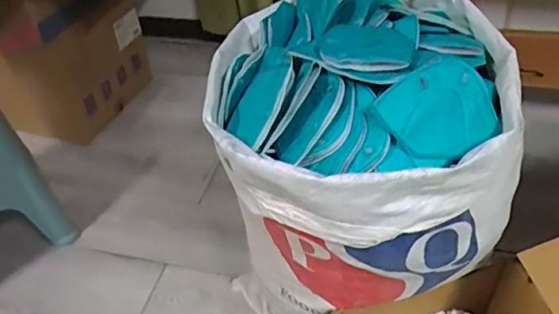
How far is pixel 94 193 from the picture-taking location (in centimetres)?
138.0

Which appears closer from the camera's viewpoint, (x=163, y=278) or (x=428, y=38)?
(x=428, y=38)

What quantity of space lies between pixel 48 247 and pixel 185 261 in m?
0.34

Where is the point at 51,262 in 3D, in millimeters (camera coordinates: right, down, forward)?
(-535, 248, 1237)

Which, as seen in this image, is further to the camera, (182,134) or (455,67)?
(182,134)

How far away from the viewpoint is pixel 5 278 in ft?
4.00

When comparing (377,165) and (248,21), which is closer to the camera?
(377,165)

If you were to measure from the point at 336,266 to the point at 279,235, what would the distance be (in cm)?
8.0

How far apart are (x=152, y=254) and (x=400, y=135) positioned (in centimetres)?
83.4

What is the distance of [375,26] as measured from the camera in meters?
0.68

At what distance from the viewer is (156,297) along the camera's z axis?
3.836 ft

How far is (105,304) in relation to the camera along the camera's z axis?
3.813ft

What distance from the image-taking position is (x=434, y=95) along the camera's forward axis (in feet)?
1.85

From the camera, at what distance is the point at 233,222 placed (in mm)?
1340

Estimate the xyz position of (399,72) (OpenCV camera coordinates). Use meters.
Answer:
(0.131, -0.092, 0.577)

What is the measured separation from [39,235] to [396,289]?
910 mm

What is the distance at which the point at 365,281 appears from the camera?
680mm

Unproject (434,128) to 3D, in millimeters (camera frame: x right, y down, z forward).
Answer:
(165, -30, 562)

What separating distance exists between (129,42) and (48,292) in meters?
0.84

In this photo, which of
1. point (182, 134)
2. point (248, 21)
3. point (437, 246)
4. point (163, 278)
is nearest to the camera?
point (437, 246)

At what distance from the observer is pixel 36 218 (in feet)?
4.01

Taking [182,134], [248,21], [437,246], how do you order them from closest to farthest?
[437,246]
[248,21]
[182,134]

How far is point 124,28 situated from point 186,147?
449 mm
